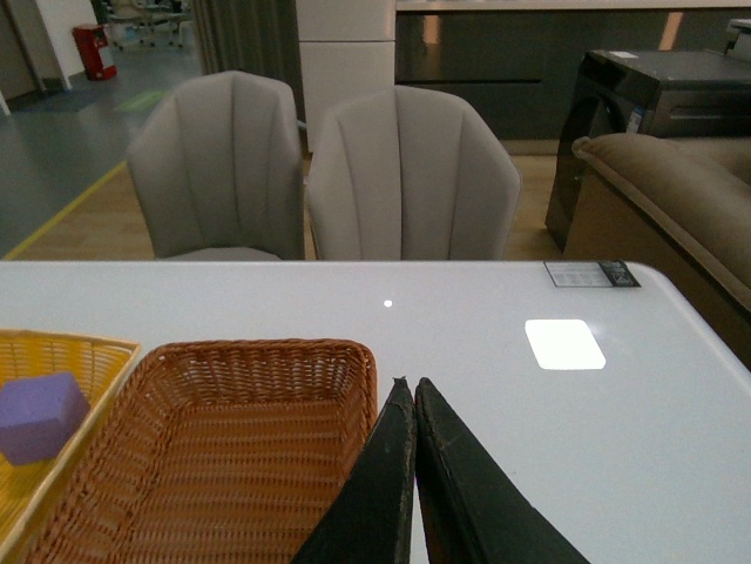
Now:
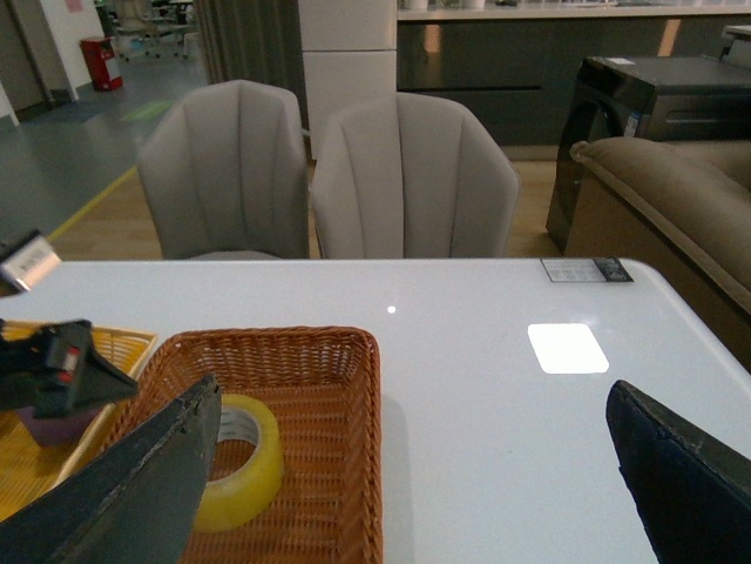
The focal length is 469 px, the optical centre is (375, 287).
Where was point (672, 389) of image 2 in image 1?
[683, 404]
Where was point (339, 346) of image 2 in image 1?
[334, 359]
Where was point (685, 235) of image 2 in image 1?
[691, 236]
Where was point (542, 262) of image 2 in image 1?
[546, 265]
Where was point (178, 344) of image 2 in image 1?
[162, 357]
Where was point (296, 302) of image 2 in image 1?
[289, 307]
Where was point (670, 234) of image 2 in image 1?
[675, 234]
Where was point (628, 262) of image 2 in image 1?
[634, 266]
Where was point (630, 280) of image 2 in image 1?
[637, 285]
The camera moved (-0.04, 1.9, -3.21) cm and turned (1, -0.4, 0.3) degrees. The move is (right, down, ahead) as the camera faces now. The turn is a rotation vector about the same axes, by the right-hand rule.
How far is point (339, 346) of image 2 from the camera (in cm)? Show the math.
In image 1: (334, 359)
Lens distortion: small
Without the rotation = (334, 359) rotated by (-1, 0.4, -0.3) degrees = (338, 368)
Shift in y = 368 - 346 = 22 px
Pixels from centre = 368 - 287 = 81 px
Depth = (focal length * move down - pixels from centre * move ahead) / shift = (469 * 1.9 - 81 * (-3.21)) / 22 = (891.1 - (-260.01)) / 22 = 1151.11 / 22 = 52.3 cm
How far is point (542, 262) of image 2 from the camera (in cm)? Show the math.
In image 1: (546, 265)
Lens distortion: small
Without the rotation = (546, 265) rotated by (-1, 0.4, -0.3) degrees = (550, 272)
Shift in y = 272 - 262 = 10 px
Pixels from centre = 272 - 287 = -15 px
Depth = (focal length * move down - pixels from centre * move ahead) / shift = (469 * 1.9 - (-15) * (-3.21)) / 10 = (891.1 - 48.15) / 10 = 842.95 / 10 = 84.3 cm
